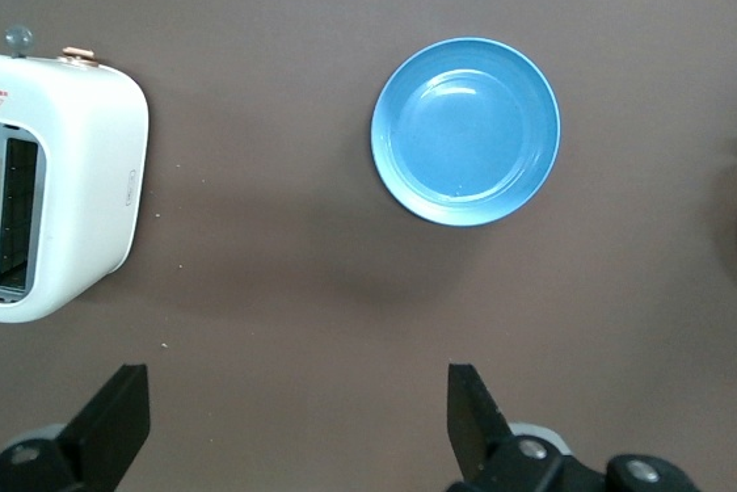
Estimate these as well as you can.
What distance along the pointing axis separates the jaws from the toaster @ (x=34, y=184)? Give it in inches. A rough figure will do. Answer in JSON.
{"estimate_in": 10}
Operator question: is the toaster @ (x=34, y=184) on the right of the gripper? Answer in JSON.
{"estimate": false}
